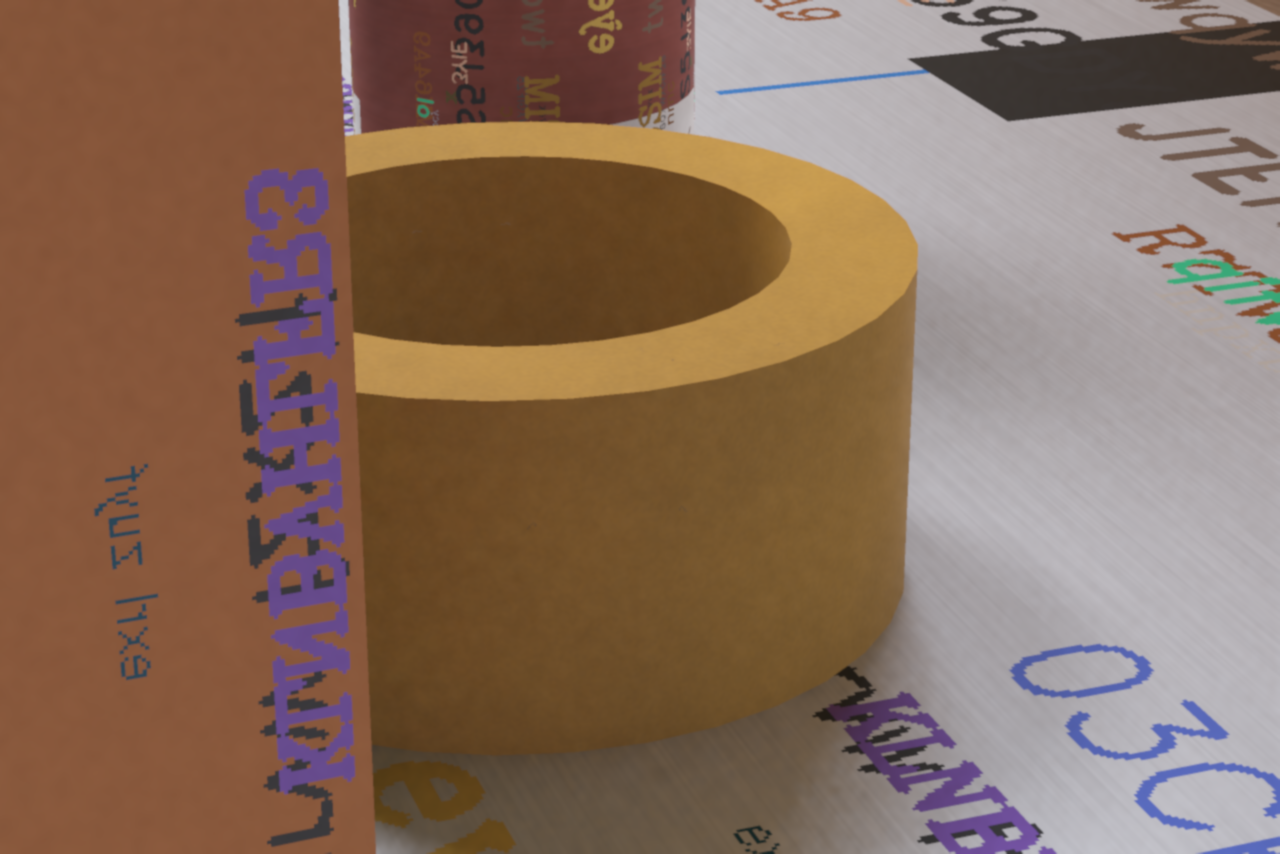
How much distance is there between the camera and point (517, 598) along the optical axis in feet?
1.11

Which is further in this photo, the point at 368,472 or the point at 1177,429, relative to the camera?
the point at 1177,429

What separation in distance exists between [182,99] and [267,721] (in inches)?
2.29

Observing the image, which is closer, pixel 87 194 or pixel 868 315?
pixel 87 194

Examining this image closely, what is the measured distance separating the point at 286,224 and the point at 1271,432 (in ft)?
0.81

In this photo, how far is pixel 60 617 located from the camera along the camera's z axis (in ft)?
0.78

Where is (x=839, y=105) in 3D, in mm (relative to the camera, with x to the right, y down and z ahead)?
(43, -69, 601)

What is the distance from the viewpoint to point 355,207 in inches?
16.03

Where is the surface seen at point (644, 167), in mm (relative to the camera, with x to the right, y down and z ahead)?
(1, -38, 409)

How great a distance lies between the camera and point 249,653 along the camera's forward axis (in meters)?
0.24

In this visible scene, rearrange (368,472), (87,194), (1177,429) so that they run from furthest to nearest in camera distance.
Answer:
(1177,429) > (368,472) > (87,194)

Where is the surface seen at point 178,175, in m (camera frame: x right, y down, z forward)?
(-0.037, -0.020, 0.226)

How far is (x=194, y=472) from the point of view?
9.30 inches

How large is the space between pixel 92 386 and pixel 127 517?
1.2 cm

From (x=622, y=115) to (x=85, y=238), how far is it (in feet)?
0.94

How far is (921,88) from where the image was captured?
612 mm

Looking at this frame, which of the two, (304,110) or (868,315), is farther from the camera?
(868,315)

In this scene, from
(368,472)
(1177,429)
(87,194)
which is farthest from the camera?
(1177,429)

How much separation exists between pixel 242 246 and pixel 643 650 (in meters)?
0.13

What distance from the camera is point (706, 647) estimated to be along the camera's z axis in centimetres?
34.8

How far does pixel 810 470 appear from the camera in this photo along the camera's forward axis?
34.9 centimetres

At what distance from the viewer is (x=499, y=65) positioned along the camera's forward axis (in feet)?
1.62

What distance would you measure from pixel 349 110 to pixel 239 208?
373mm
